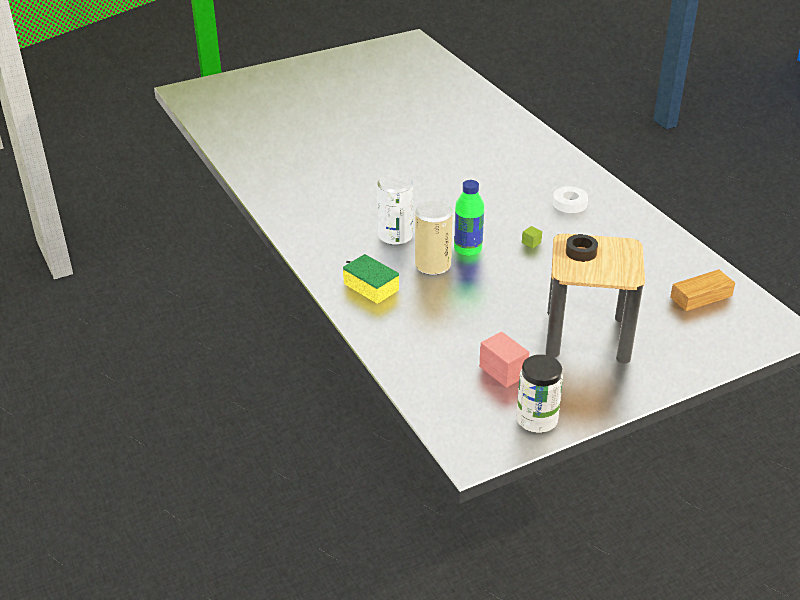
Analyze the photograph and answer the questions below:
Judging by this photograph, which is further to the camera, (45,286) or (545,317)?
(45,286)

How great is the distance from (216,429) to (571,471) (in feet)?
3.005

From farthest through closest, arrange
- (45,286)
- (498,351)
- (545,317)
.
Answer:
1. (45,286)
2. (545,317)
3. (498,351)

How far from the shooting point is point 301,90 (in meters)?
2.521

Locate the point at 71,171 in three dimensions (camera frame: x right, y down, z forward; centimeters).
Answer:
(-117.3, -45.9, 380.7)

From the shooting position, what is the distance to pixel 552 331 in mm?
1723

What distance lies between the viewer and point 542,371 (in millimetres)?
1562

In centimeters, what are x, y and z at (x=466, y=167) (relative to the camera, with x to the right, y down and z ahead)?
(14.0, -27.8, 223.7)

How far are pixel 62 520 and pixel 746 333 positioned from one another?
5.369 ft

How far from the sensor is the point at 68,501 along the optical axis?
258.0cm

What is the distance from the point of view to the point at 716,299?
6.126ft

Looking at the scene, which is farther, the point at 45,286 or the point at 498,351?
the point at 45,286

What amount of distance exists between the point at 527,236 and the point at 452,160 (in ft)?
1.123

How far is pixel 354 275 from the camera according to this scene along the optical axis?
1.878 meters

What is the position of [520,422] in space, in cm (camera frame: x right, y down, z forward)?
(18.3, 18.6, 161.8)

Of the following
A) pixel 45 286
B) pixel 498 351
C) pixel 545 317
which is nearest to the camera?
pixel 498 351

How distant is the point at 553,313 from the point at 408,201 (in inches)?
15.82

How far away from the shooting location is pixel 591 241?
1.708m

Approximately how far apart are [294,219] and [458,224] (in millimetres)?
339

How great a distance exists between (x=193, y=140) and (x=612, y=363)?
1097 mm

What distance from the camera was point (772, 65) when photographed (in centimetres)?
446.3

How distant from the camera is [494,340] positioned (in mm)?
1710
